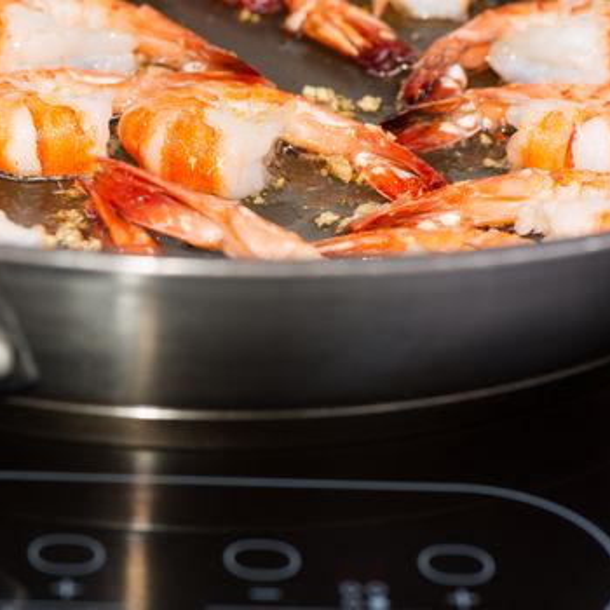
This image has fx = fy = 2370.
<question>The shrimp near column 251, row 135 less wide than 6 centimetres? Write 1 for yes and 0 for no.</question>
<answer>1</answer>
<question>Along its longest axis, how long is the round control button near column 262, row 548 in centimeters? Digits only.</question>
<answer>1.5</answer>
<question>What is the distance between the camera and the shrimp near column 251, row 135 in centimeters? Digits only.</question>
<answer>57.4</answer>
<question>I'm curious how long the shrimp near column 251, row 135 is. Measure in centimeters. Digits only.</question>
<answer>7.9</answer>
